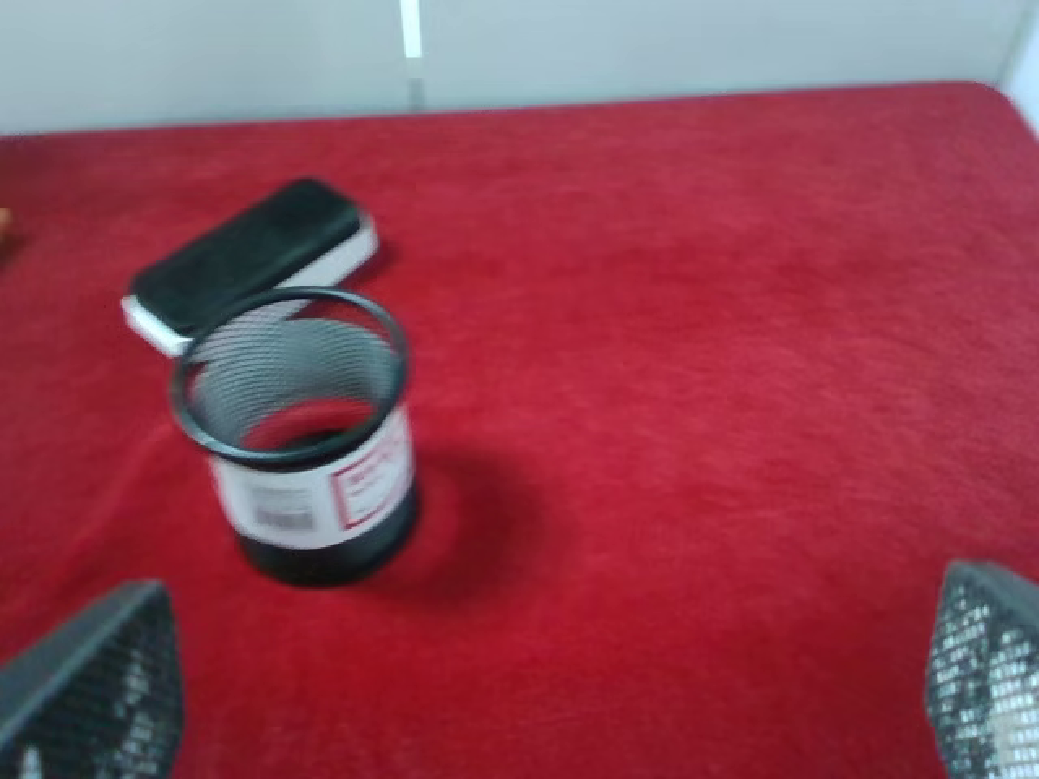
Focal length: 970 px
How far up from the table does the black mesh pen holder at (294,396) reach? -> 9.5 centimetres
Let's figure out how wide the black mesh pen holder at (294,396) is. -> 8.0 centimetres
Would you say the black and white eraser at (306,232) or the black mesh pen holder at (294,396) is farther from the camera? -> the black and white eraser
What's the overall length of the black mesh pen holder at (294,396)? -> 12.5 centimetres
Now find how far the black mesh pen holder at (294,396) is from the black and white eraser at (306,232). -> 12.1 centimetres
